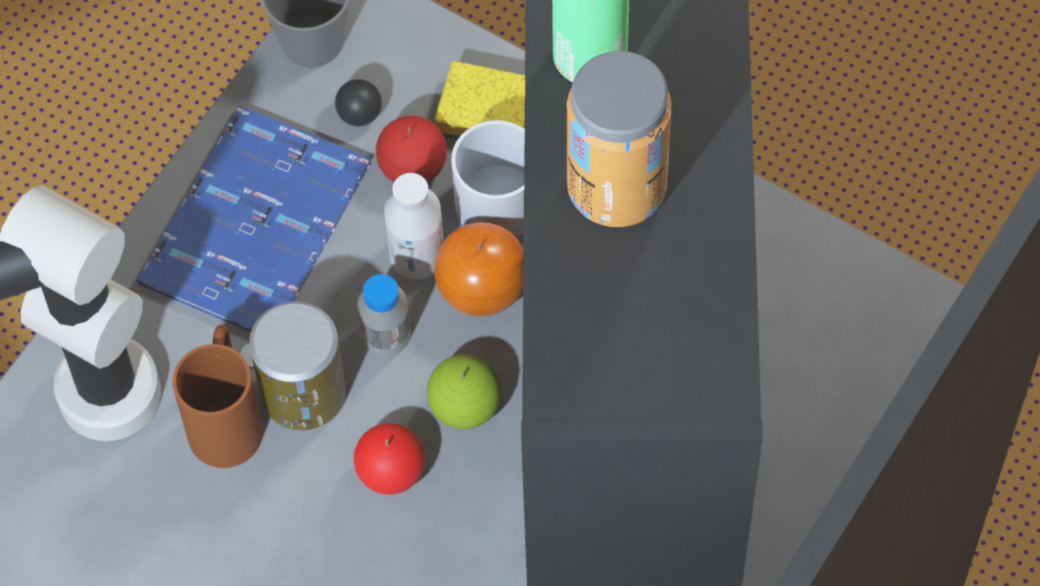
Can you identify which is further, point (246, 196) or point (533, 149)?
point (246, 196)

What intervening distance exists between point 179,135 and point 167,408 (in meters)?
1.11

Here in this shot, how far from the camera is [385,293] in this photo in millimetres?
2568

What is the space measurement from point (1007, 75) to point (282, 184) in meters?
1.30

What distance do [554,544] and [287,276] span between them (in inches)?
21.48

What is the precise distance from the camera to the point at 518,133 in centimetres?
265.0

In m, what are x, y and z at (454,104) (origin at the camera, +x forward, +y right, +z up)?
(2.716, -0.059, 0.169)

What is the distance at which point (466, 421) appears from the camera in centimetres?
256.8

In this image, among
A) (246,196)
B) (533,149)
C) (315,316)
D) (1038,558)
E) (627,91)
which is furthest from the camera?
(1038,558)

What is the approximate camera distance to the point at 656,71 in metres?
2.01

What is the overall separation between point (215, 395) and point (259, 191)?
0.20 m

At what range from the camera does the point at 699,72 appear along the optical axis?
85.11 inches

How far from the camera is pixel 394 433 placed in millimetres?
2546

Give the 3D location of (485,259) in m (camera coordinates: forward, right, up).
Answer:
(2.594, -0.030, 0.029)

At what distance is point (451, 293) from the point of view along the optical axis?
8.553 feet

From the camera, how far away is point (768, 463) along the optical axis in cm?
258.7

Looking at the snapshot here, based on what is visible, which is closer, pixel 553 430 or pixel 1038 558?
pixel 553 430

